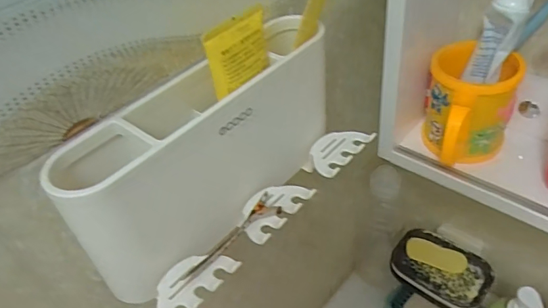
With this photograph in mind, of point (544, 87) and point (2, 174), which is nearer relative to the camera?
point (2, 174)

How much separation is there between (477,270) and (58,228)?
21.35 inches

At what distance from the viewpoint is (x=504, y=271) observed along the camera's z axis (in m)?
0.621

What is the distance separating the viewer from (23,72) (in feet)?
0.793

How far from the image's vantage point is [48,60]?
0.819 feet

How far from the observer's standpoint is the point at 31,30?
9.42 inches

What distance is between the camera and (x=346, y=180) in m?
0.607

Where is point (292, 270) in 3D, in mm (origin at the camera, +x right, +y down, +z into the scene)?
(25, 155, 608)

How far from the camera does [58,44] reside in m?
0.250

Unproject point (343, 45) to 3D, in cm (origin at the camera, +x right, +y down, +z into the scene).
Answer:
(7.1, -11.0, 47.1)

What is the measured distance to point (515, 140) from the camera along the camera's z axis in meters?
0.489

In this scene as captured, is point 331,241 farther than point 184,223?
Yes

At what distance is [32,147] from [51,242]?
67 mm

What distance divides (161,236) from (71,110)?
0.093 metres

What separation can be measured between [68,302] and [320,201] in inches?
13.16

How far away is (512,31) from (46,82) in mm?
365

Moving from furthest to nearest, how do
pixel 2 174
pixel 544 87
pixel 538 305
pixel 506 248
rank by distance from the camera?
pixel 506 248
pixel 538 305
pixel 544 87
pixel 2 174

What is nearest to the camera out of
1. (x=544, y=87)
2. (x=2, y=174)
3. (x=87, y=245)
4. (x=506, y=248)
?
(x=2, y=174)

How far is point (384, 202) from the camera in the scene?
1.989 feet

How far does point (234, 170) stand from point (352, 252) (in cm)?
45.7

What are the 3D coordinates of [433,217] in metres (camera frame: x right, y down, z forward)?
(0.233, 0.092, 0.666)

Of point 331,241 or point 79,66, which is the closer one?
point 79,66

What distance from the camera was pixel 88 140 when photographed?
27.4cm
